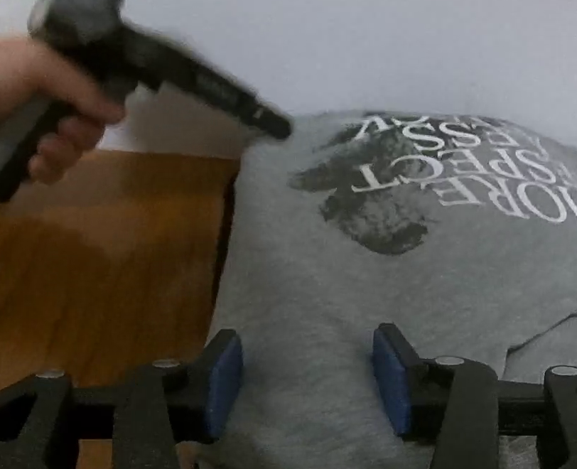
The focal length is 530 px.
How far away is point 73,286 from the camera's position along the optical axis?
270 millimetres

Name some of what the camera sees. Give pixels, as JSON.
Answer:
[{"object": "grey t-shirt", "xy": [472, 266]}]

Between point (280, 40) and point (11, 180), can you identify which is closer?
point (11, 180)

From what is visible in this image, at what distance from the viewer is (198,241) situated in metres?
0.329

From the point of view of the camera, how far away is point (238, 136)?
0.446 metres

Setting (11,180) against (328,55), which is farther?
(328,55)

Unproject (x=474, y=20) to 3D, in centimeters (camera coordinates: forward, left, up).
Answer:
(41.6, -16.2, 18.8)

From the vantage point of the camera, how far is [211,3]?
1.298ft

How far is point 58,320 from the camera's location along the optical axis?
242 millimetres

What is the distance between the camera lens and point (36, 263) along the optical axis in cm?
28.5

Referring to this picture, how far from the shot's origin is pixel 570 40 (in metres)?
0.423

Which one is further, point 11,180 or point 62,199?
point 62,199

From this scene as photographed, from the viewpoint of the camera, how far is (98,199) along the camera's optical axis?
1.209 feet

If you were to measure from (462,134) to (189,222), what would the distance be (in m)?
0.203

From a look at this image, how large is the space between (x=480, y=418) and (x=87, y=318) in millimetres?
213

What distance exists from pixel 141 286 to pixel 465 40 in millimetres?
340

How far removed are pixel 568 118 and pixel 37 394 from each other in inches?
20.12

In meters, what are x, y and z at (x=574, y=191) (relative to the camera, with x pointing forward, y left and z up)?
(0.305, -0.184, 0.028)
